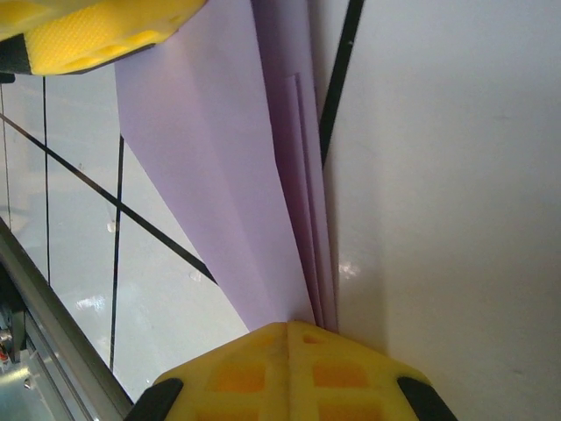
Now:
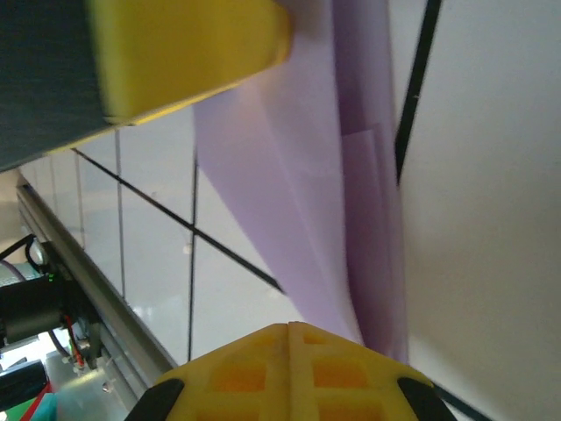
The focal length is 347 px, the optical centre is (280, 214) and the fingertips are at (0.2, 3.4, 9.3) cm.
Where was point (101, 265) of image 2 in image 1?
[27, 247]
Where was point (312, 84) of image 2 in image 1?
[234, 23]
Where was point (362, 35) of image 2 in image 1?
out of view
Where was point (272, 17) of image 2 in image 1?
out of view
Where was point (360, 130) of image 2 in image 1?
[282, 77]
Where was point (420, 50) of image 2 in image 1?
out of view
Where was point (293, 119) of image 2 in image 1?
[215, 67]
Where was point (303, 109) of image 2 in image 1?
[226, 54]
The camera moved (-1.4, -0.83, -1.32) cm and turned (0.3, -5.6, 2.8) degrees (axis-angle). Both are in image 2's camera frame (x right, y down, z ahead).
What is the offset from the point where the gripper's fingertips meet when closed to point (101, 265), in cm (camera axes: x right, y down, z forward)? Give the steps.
Match in image 1: (27, 247)
Lens distortion: small
Corrected for the turn = (27, 247) rotated by (-0.3, 5.6, -2.8) degrees = (77, 257)
Parallax in x = 77 - 101 = -24 px
Pixels from centre = 77 - 280 = -203 px
Depth = (focal length × move right - pixels from centre × move ahead) / parallax = (347 × (-1.4) - (-203) × (-1.32)) / (-24) = (-485.8 - 267.96) / (-24) = -753.76 / (-24) = 31.4 cm
Right of the camera = (x - centre x) × depth / focal length = (101 - 280) × 31.4 / 347 = -16.2 cm
Down from the camera = (y - centre y) × depth / focal length = (265 - 214) × 31.4 / 347 = 4.6 cm
From the fingertips = (right, down, depth) - fingertips = (-16.2, 4.6, 31.4) - (0.2, 3.4, 9.3) = (-16.4, 1.2, 22.1) cm
If I closed now, would that point be between the fingertips? no
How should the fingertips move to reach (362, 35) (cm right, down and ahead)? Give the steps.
Match in image 1: out of view, so can't triangulate
Depth ≈ 9.4 cm
Right of the camera = (x - centre x) × depth / focal length = (362 - 280) × 9.4 / 347 = 2.2 cm
Down from the camera = (y - centre y) × depth / focal length = (35 - 214) × 9.4 / 347 = -4.8 cm
From the fingertips = (right, down, depth) - fingertips = (2.2, -4.8, 9.4) - (0.2, 3.4, 9.3) = (2.0, -8.2, 0.1) cm
If I closed now, would that point be between the fingertips? no
